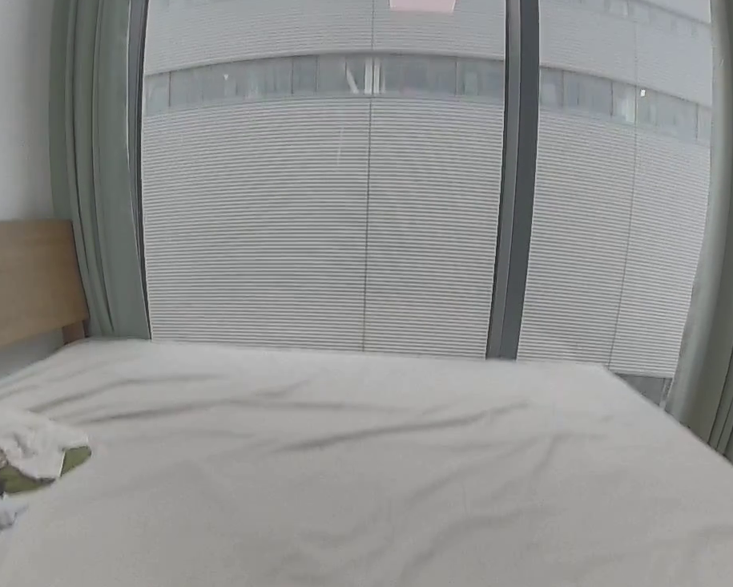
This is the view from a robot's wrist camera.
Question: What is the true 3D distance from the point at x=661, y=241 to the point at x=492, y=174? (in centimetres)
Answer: 65.8 centimetres

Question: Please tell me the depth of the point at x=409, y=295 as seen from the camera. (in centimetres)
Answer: 152.1 centimetres

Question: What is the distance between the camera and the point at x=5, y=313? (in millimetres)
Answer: 1064 millimetres

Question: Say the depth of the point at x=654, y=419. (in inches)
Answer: 34.9 inches

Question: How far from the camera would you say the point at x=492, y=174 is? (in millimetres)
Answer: 1481 millimetres

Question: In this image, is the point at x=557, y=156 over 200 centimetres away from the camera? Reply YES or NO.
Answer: NO

